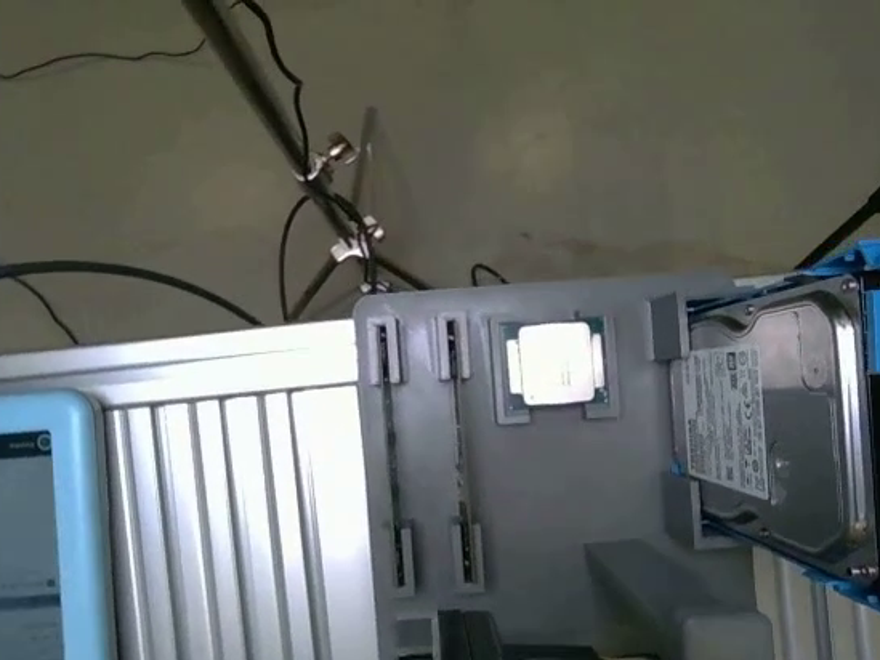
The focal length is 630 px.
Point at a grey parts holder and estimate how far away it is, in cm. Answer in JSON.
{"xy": [557, 481], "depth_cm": 34.1}
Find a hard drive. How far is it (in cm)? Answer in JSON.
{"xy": [770, 388], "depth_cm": 23.6}
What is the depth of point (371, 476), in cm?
34.6
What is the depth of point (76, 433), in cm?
32.3
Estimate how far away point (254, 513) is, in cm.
35.5
